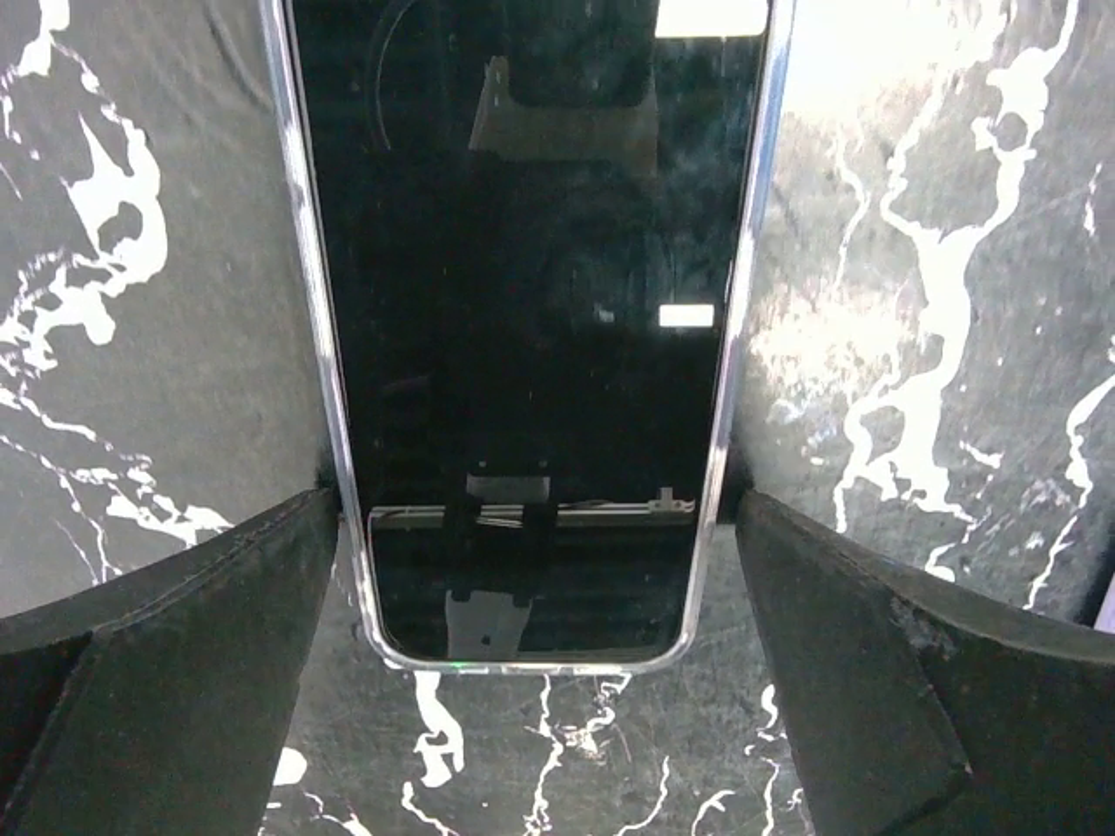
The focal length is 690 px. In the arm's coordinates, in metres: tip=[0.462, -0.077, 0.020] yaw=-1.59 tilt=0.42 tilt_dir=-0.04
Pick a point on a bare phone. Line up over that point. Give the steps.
Bare phone: pixel (533, 314)
Going straight down, the gripper lands at: (536, 506)
Error right in the image ≈ -0.001 m
Error up in the image ≈ 0.045 m
Image right, in the arm's axes = (cos(yaw), sin(yaw)) = (cos(-1.59), sin(-1.59)) = (-0.019, -1.000)
Image up, in the arm's axes = (-sin(yaw), cos(yaw)) = (1.000, -0.019)
Move = error right × image right + error up × image up = -0.001 × (-0.019, -1.000) + 0.045 × (1.000, -0.019) = (0.045, 0.000) m
Target = tip + move = (0.462, -0.077) + (0.045, 0.000) = (0.507, -0.077) m
Distance to move = √(0.045² + 0.000²) = 0.045 m
Lined up already (within 0.02 m)? 0.045 ≥ 0.02, so no
